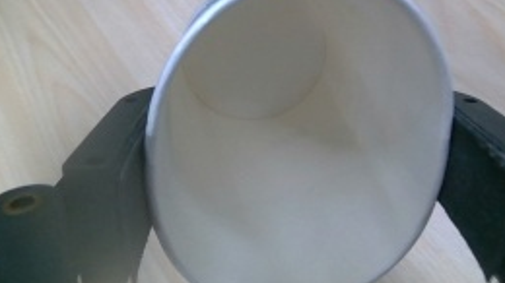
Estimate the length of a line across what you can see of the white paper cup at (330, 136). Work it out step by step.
True span: about 6.0 cm
Opposite edges: (148, 136), (447, 136)
Span in the image = 447 - 148 = 299 px
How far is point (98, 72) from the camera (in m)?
0.234
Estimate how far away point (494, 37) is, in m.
0.196
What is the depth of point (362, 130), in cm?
11.9
